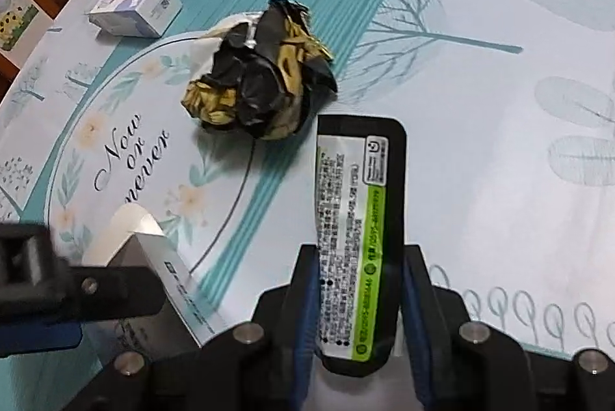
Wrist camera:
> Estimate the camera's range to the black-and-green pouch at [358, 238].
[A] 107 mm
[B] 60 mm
[A] 107 mm
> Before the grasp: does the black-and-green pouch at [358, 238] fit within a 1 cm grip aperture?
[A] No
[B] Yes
[A] No
